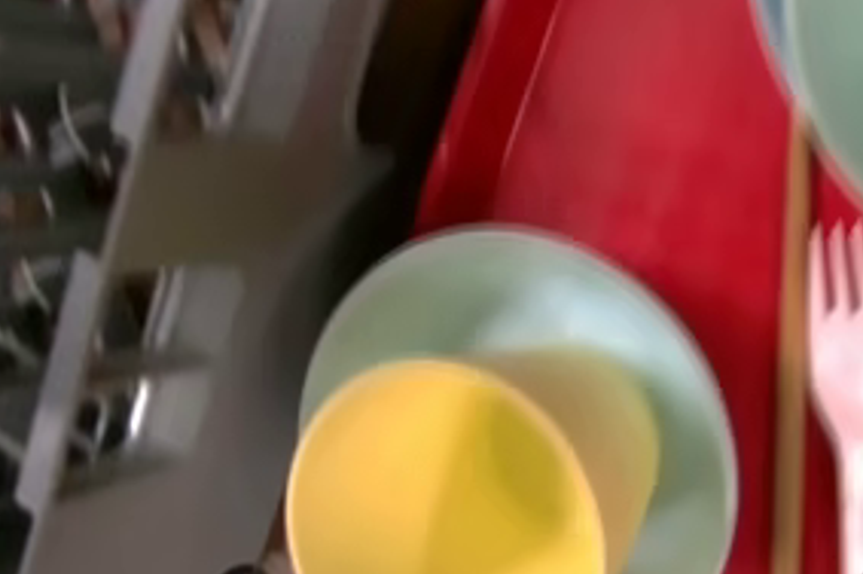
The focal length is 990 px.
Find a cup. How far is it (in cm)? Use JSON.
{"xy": [474, 456], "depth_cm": 23.6}
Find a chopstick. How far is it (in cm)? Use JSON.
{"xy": [788, 511], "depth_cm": 26.4}
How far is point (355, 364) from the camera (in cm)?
26.7
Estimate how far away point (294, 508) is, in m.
0.22
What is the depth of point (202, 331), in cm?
26.1
